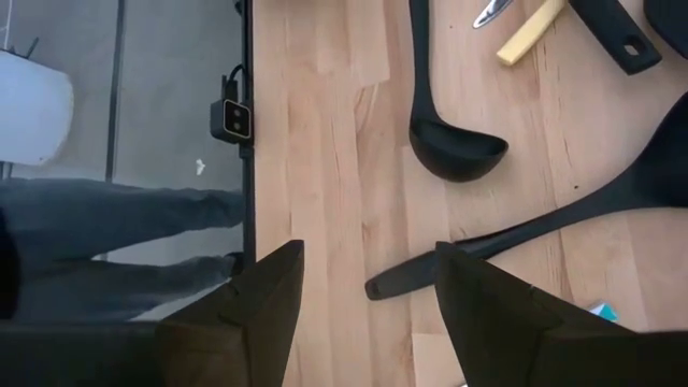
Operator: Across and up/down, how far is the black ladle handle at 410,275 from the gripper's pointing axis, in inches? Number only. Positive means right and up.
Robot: +2.2, -5.2
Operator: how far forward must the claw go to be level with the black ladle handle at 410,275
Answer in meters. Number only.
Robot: 0.192
